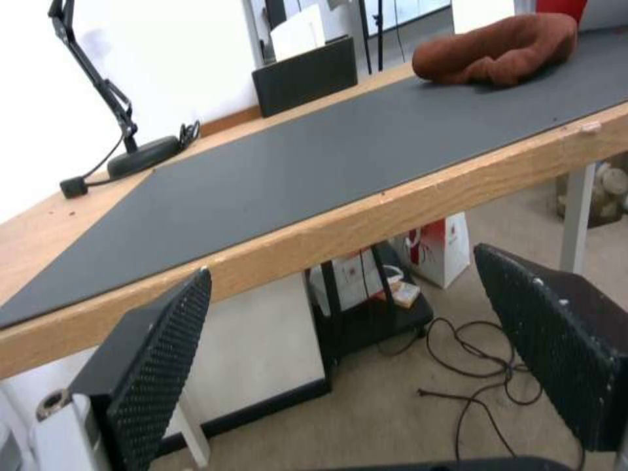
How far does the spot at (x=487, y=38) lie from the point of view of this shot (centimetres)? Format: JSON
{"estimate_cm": 39.5}
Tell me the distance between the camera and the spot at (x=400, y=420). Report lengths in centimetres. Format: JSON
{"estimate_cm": 96.1}
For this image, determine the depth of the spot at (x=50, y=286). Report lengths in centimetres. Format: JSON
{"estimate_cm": 27.8}
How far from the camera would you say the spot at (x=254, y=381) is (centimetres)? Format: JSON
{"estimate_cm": 106.0}
